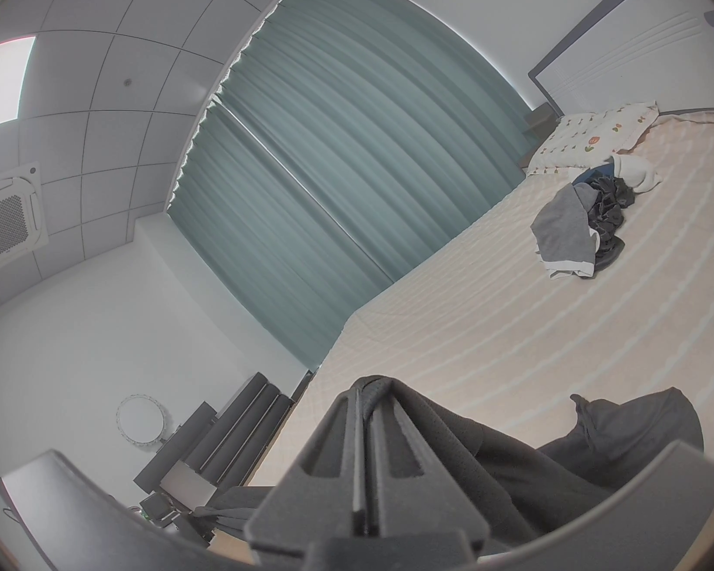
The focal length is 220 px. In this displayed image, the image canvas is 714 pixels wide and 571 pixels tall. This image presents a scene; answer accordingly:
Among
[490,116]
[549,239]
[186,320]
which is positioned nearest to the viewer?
[549,239]

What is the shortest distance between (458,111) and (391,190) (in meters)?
0.77

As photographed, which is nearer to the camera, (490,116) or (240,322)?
(490,116)

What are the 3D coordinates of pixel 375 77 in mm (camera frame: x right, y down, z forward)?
(137, -1504, 1253)

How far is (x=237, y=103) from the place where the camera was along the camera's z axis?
156.3 cm

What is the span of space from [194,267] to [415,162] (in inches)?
104.62

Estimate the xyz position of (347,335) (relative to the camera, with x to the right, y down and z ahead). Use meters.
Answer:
(-0.060, 0.317, 1.429)

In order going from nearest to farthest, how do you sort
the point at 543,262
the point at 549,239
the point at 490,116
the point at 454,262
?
1. the point at 549,239
2. the point at 543,262
3. the point at 454,262
4. the point at 490,116

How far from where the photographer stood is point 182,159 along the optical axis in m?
1.94

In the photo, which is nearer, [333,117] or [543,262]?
[543,262]

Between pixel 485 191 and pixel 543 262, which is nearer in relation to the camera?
pixel 543 262

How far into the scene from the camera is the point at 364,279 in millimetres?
2001

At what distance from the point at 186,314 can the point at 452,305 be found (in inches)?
107.26

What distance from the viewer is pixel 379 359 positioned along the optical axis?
33.45 inches

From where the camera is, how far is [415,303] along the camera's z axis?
101.5cm

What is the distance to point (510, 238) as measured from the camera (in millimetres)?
755

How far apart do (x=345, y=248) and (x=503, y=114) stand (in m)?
1.63

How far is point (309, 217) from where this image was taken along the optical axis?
1.89m

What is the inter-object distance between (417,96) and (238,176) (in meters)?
1.73

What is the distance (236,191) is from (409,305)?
199.3cm

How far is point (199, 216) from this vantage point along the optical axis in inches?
88.02

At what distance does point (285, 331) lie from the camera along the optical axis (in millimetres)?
2598

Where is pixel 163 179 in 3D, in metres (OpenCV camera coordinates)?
(-2.268, -1.208, 1.959)
